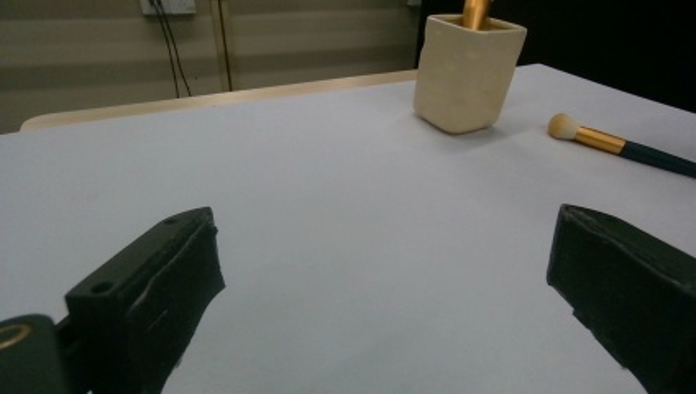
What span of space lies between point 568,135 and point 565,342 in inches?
11.06

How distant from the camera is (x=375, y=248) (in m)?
0.244

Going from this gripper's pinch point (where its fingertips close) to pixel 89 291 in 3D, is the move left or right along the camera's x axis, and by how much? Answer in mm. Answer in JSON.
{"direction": "left", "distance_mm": 52}

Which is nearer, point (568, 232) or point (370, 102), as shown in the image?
point (568, 232)

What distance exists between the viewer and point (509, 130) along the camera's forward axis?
41.4 centimetres

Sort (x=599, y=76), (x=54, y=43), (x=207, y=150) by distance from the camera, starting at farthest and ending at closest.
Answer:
(x=54, y=43) > (x=599, y=76) > (x=207, y=150)

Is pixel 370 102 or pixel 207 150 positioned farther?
pixel 370 102

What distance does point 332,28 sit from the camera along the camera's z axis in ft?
5.239

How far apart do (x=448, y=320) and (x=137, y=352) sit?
173mm

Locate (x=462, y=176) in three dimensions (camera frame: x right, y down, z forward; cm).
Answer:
(10.3, -1.9, 32.5)

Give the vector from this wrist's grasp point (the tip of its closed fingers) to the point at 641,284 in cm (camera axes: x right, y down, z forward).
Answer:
(4.6, 0.9, -4.7)

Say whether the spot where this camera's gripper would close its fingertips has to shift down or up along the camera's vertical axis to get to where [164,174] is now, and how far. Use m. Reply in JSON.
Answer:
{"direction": "up", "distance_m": 0.027}

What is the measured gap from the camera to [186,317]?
75mm

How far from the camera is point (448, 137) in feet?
1.279

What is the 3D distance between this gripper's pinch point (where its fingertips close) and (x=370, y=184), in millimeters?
193

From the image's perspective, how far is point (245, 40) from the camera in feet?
4.674

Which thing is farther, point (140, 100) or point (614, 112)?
point (140, 100)

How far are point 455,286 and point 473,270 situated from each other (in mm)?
21

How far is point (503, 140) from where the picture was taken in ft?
1.284

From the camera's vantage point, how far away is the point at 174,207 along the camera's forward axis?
264 mm

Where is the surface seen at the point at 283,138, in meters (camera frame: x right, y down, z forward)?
(-0.067, -0.060, 0.363)

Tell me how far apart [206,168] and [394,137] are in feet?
0.629

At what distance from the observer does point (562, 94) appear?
21.04 inches

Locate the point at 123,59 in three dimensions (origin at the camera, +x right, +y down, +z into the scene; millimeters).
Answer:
(-777, -476, 1222)

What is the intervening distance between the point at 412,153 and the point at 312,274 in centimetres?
18.4

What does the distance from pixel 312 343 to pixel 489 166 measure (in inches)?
9.67

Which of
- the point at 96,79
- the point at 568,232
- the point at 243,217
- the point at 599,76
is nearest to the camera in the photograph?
the point at 568,232
